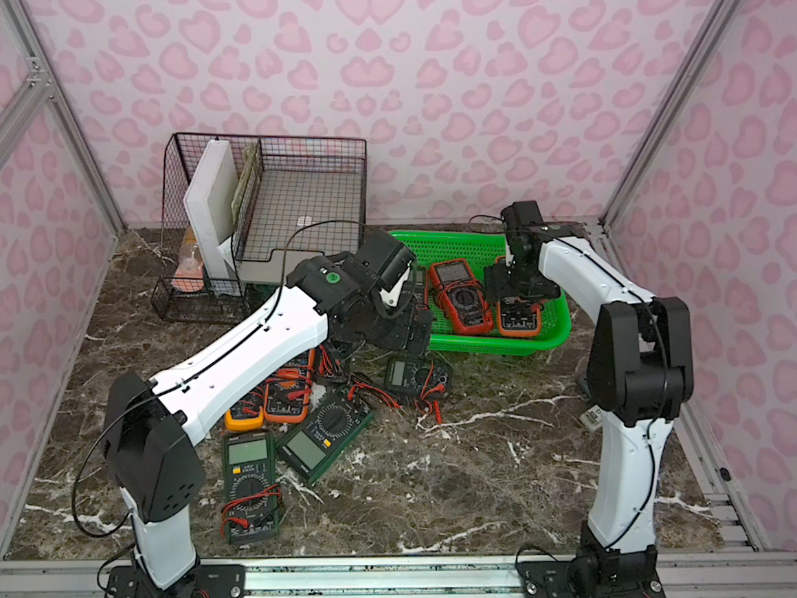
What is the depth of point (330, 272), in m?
0.569
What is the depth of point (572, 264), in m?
0.685
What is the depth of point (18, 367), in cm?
91.0
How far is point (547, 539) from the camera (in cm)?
79.8
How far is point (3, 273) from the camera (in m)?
0.881
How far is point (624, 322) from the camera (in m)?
0.564
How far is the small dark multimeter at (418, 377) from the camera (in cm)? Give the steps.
Opposite edges: (384, 371), (452, 383)
Physical size ≈ 12.3 cm
Apparent size = √((452 - 384)² + (383 - 371)²) = 69 px
Focal length ≈ 510 px
Depth = focal length · physical size / apparent size = 510 · 12.3 / 69 = 90.9 cm
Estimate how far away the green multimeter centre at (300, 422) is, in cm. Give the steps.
Opposite edges: (284, 445), (317, 398)
Physical size ≈ 9.8 cm
Apparent size = √((317 - 284)² + (445 - 398)²) = 57 px
Depth = focal length · physical size / apparent size = 510 · 9.8 / 57 = 87.7 cm
